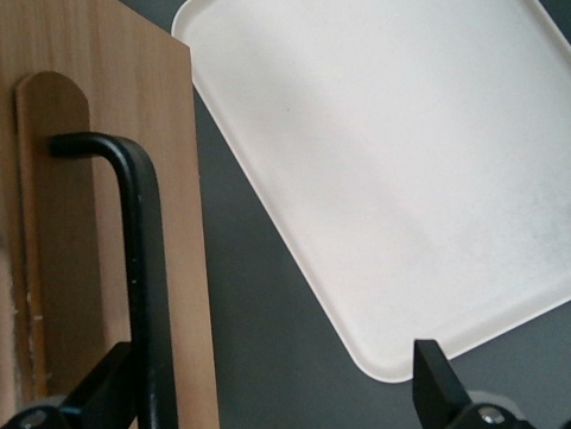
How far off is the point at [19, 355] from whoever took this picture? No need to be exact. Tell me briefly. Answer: 14 cm, roughly.
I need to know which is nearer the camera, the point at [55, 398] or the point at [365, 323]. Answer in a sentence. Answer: That would be the point at [55, 398].
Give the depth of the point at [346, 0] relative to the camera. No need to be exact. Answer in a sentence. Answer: It's about 38 cm away.
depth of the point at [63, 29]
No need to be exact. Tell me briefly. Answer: 17 cm from the camera.
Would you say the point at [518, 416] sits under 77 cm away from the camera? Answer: Yes.
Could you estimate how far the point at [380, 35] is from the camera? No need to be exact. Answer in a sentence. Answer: That's 37 cm.
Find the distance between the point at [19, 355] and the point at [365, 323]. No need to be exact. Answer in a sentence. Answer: They're about 30 cm apart.
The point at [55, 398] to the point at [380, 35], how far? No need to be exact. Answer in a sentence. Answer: My estimate is 35 cm.
